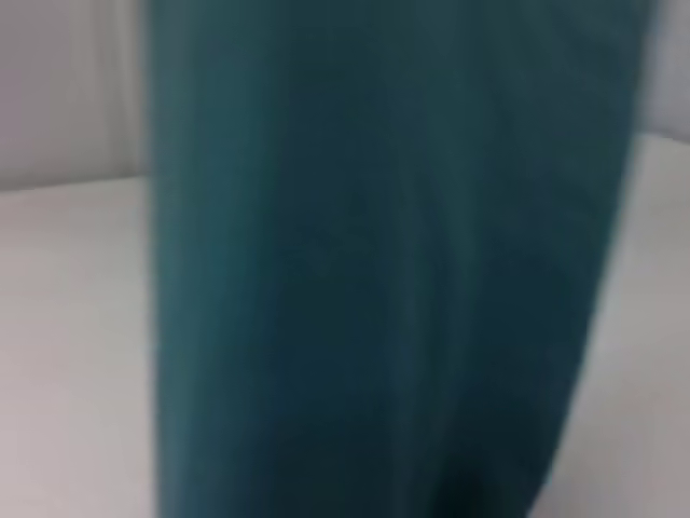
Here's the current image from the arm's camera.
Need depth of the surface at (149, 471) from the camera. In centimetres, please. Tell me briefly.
The camera is separated from the surface at (149, 471) by 29.9 centimetres.
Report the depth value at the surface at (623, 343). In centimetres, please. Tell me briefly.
From the lens, the surface at (623, 343) is about 43.3 centimetres away.
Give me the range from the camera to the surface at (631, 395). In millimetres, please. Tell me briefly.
Seen from the camera, the surface at (631, 395) lies at a depth of 380 millimetres.
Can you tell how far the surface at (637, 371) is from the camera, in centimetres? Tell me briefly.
The surface at (637, 371) lies at roughly 40.3 centimetres from the camera.
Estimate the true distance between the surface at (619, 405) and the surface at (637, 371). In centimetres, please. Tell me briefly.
distance from the surface at (619, 405) to the surface at (637, 371) is roughly 4.2 centimetres
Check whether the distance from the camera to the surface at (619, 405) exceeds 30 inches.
No.
